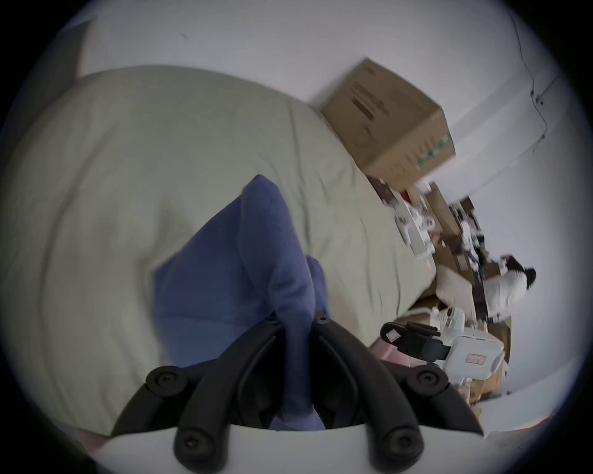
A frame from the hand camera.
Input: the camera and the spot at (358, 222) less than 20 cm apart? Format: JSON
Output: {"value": false}
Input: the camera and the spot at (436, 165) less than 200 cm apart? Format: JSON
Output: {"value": true}
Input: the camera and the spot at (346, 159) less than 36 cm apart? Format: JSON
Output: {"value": false}
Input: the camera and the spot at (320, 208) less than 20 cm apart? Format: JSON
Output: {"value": false}
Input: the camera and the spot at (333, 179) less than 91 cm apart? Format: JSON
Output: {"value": true}
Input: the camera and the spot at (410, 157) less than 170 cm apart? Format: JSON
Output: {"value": true}
